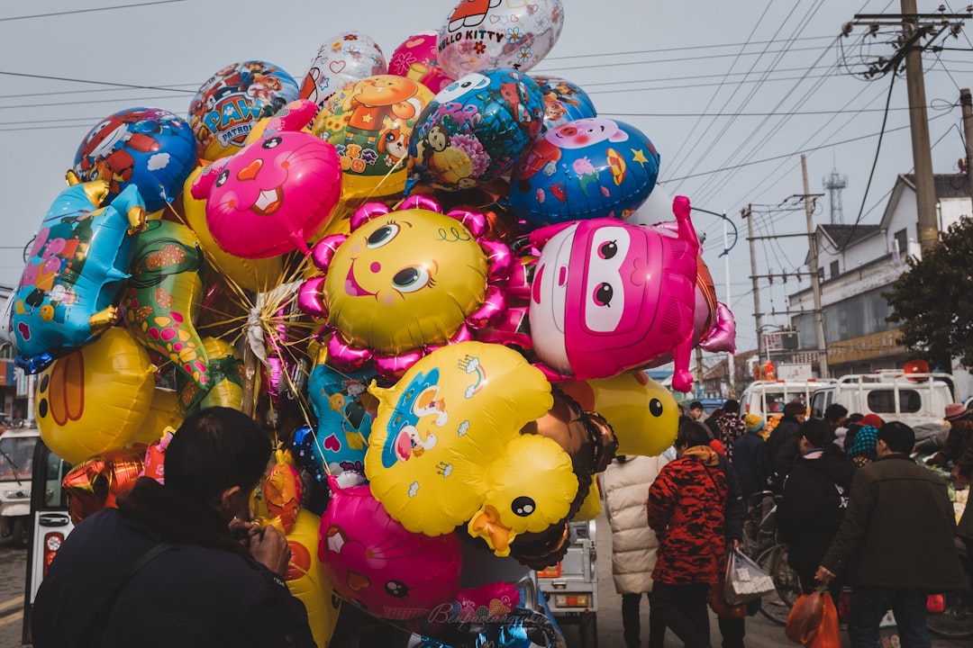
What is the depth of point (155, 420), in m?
4.12
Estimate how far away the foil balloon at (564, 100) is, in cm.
444.1
